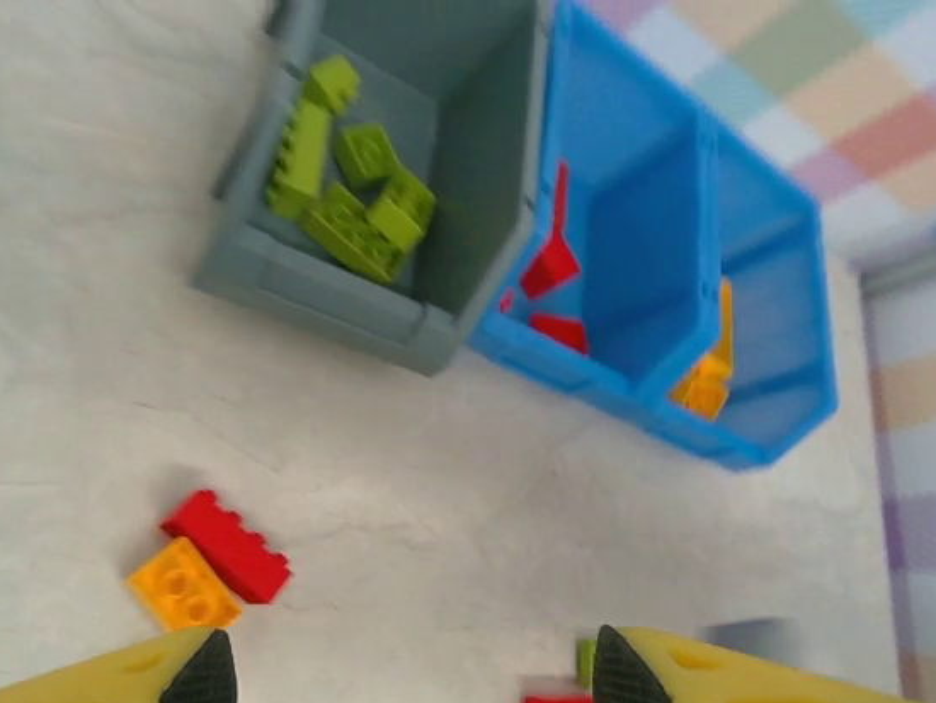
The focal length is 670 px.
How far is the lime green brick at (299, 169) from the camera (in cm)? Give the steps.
True size ≈ 7.0 cm
Edge pixels: (286, 217), (317, 106)
Size in pixels = √((317 - 286)² + (217 - 106)²) = 115 px
Depth = focal length · true size / size in pixels = 670 · 7.0 / 115 = 40.8 cm
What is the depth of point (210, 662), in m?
0.08
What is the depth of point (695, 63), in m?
0.64
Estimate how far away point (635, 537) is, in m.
0.51
